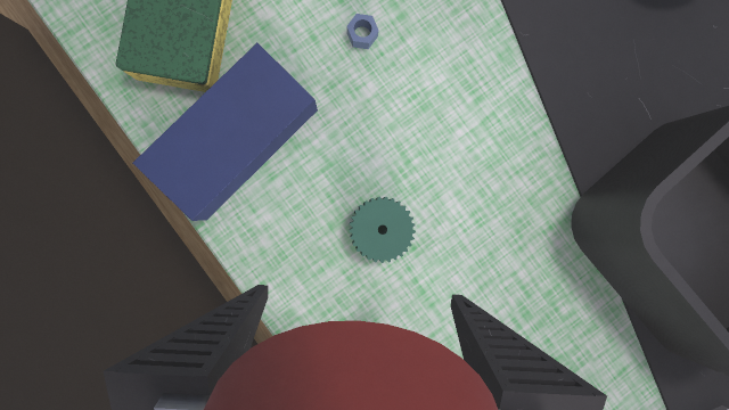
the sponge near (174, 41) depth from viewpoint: 0.244 metres
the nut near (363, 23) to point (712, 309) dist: 0.321 metres
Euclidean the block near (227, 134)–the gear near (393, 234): 0.122 metres
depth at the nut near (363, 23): 0.270 metres
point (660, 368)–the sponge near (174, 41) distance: 0.399 metres
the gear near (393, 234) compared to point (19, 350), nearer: the gear near (393, 234)
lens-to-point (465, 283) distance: 0.274 metres
